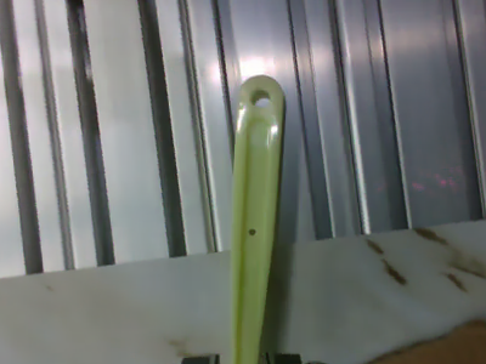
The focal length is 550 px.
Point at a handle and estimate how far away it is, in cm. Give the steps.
Position in the image: (261, 97)
Edges: (232, 227), (273, 229)
Apparent span = √((273 − 232)² + (229 − 227)²) = 41 px
True span ≈ 2.1 cm
Depth = focal length × true span / apparent span = 550 × 2.1 / 41 = 28.2 cm
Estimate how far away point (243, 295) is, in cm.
28.2
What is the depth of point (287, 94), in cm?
29.5
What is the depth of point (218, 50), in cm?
29.8
